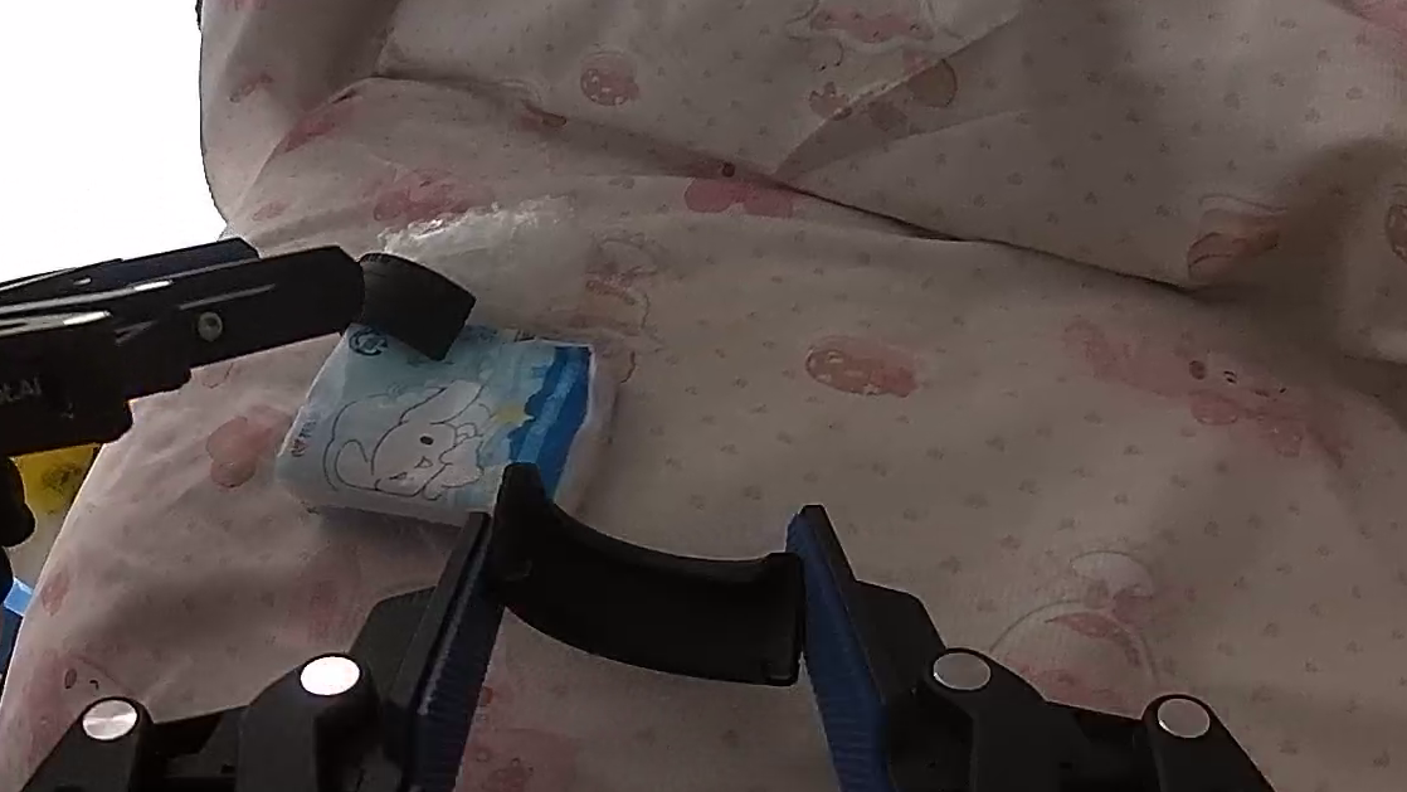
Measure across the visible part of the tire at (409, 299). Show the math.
Actual span ≈ 2.0 cm
Opposite edges: (392, 338), (425, 267)
Span in the image = √((425 − 392)² + (338 − 267)²) = 78 px
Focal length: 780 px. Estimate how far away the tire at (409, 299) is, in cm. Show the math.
Depth = focal length × actual span / span in the image = 780 × 2.0 / 78 = 20.0 cm
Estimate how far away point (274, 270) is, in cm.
14.5
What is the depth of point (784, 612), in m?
0.11
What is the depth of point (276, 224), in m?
0.31
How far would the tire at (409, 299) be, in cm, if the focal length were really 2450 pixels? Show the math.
Depth = focal length × actual span / span in the image = 2450 × 2.0 / 78 = 62.8 cm
